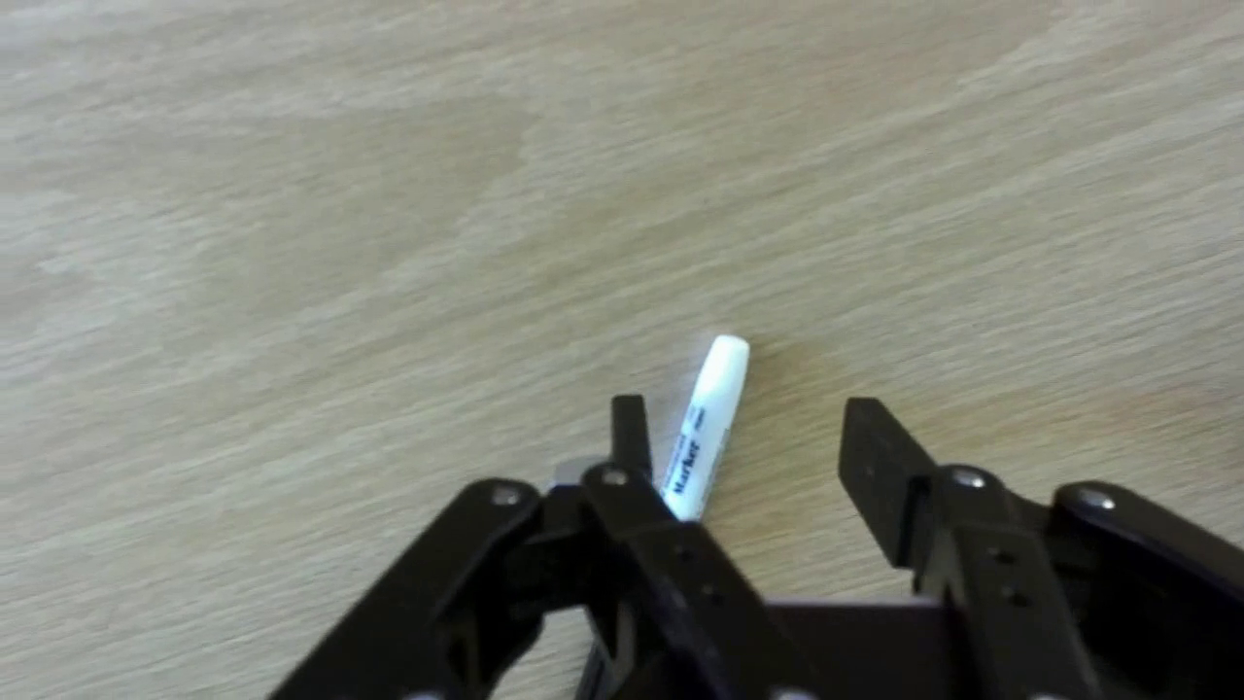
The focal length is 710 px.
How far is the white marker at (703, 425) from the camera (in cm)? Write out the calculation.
Physical size ≈ 1.2 cm
Edge pixels: (683, 419), (728, 434)
Size in pixels = sqrt((728 - 683)^2 + (434 - 419)^2) = 47 px
Distance = focal length * physical size / size in pixels = 710 * 1.2 / 47 = 18.1 cm
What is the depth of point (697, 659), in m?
0.078
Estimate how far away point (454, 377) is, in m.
0.178
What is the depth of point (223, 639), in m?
0.192
